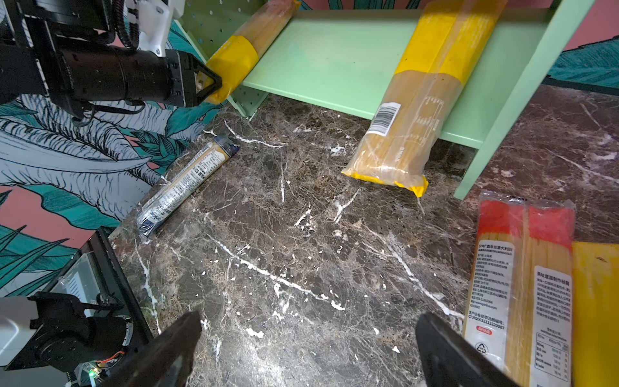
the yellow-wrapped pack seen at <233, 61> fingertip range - 0.429 meters.
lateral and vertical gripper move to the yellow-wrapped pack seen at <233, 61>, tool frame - Left by 0.127 meters / up by 0.120 meters.
